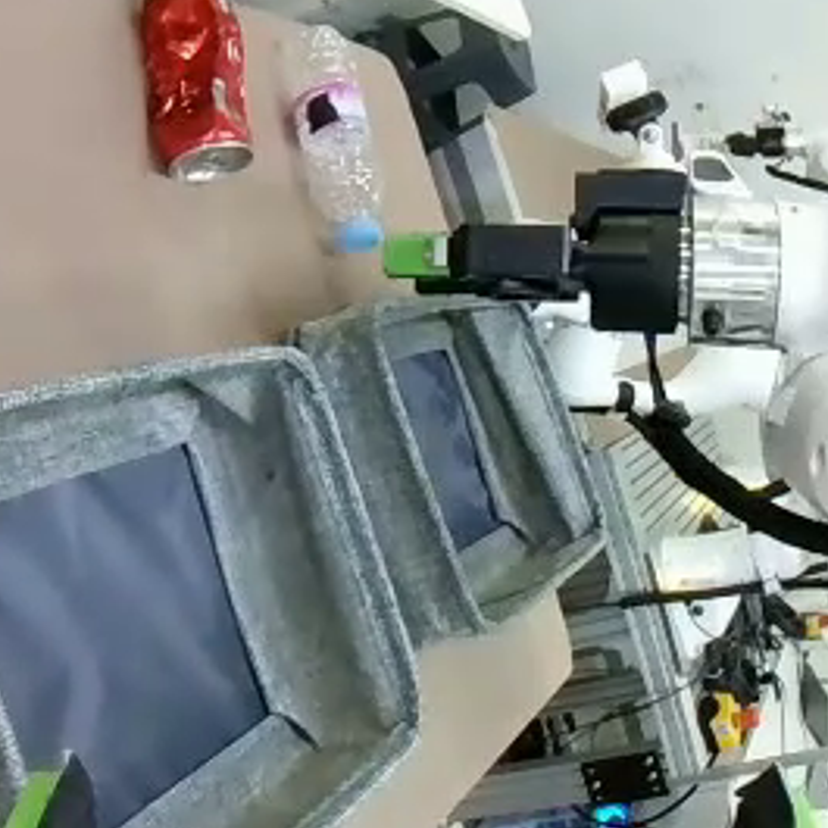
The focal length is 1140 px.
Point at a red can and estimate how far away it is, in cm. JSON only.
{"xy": [192, 32], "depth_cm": 64.2}
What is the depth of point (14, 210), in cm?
52.9
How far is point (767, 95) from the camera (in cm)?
324.3
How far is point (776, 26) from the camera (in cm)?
315.9
